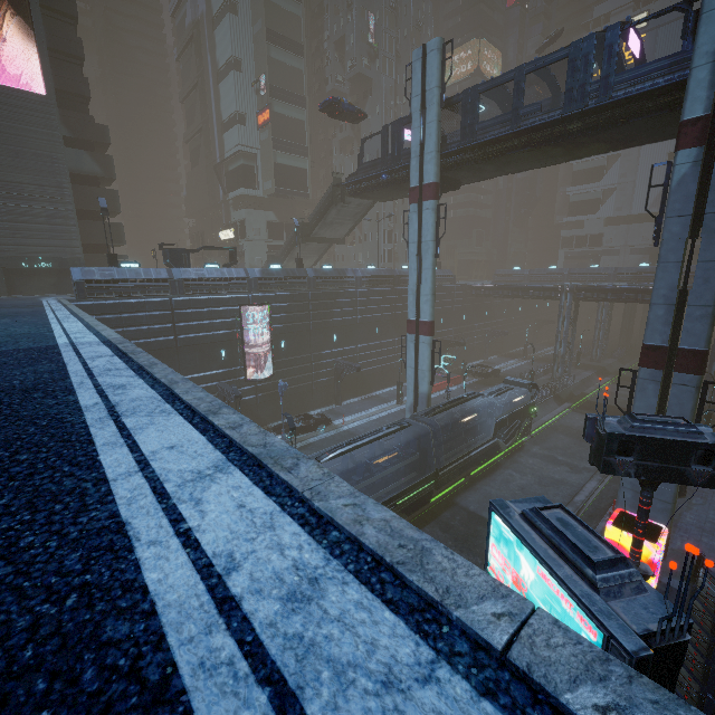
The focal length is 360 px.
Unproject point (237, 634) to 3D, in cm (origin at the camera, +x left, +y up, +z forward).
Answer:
(44, -102, 131)

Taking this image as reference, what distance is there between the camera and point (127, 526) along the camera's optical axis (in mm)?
1888

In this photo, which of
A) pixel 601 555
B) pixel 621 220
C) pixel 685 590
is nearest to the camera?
pixel 685 590

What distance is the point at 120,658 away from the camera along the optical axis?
1233 mm

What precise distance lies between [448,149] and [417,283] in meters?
8.71

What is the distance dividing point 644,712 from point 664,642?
4724 mm

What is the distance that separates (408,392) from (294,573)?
86.9 ft

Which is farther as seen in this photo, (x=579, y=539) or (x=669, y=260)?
(x=669, y=260)

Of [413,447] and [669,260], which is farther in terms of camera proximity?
[413,447]

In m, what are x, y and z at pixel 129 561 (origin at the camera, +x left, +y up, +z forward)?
(1.06, -0.94, 1.66)

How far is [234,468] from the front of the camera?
98.6 inches

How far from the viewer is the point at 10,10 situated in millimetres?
38500

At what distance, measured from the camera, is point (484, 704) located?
112cm

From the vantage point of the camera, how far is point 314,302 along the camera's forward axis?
34344 mm

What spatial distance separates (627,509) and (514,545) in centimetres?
1669

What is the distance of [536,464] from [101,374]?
2994 centimetres

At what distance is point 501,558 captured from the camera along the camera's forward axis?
6266 millimetres

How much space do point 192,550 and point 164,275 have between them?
28622mm

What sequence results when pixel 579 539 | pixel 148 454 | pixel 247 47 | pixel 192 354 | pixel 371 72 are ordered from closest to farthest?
pixel 148 454, pixel 579 539, pixel 192 354, pixel 247 47, pixel 371 72

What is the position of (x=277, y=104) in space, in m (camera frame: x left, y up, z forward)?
(10.29, 32.60, 46.06)

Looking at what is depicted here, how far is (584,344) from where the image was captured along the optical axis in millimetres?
68188

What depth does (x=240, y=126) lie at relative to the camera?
46.0 m

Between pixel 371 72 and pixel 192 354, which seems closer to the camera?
pixel 192 354
